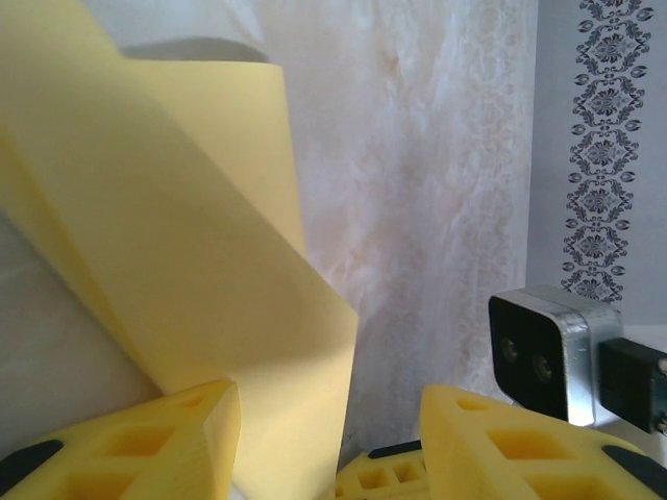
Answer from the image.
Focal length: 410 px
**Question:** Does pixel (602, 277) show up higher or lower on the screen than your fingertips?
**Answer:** higher

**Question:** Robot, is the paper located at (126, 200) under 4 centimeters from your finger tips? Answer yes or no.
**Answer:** no

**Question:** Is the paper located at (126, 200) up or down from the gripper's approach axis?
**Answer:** up

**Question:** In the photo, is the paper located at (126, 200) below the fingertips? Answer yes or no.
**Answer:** no

